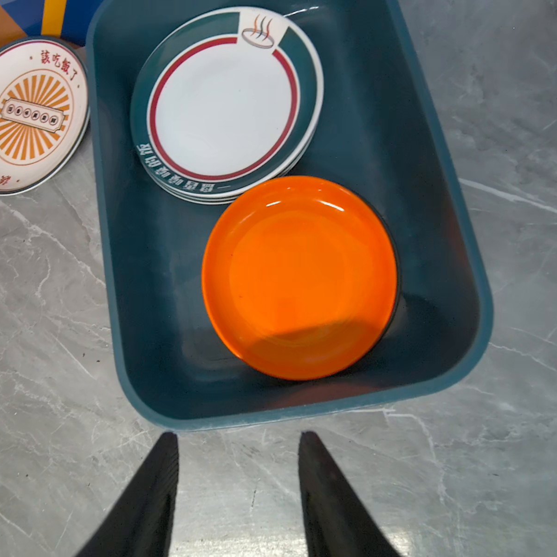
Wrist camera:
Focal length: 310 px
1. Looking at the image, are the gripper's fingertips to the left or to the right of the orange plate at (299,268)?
Left
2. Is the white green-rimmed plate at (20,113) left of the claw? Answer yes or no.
Yes
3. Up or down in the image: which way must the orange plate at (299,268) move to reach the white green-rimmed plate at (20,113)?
Up
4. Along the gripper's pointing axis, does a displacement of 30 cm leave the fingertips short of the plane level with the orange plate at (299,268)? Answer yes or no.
No
